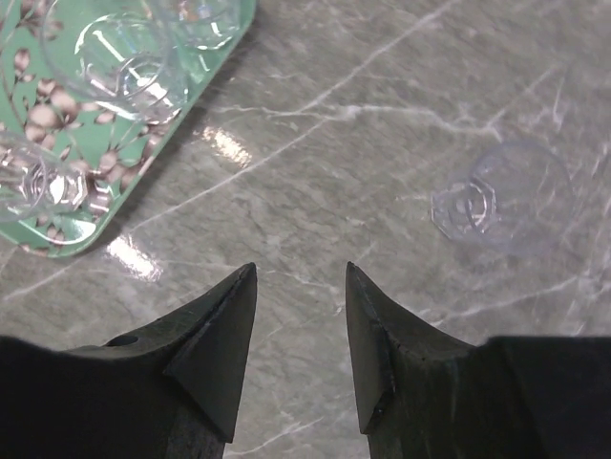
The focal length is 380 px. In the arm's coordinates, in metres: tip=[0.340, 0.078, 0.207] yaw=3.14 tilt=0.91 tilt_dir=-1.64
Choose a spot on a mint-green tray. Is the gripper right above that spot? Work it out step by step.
Mint-green tray: at (102, 143)
Going straight down, the gripper lands at: (292, 254)
Error right in the picture ≈ -0.168 m
Error up in the picture ≈ 0.099 m
Picture right, in the arm's axes = (cos(yaw), sin(yaw)) = (cos(3.14), sin(3.14)) = (-1.000, 0.002)
Picture up, in the arm's axes = (-sin(yaw), cos(yaw)) = (-0.002, -1.000)
Move = error right · picture right + error up · picture up = -0.168 · (-1.000, 0.002) + 0.099 · (-0.002, -1.000) = (0.168, -0.099) m
Goal = tip + move = (0.340, 0.078) + (0.168, -0.099) = (0.508, -0.021) m
Distance to move = √(0.168² + (-0.099)²) = 0.195 m
Lined up (within 0.02 m)? 0.195 ≥ 0.02, so no
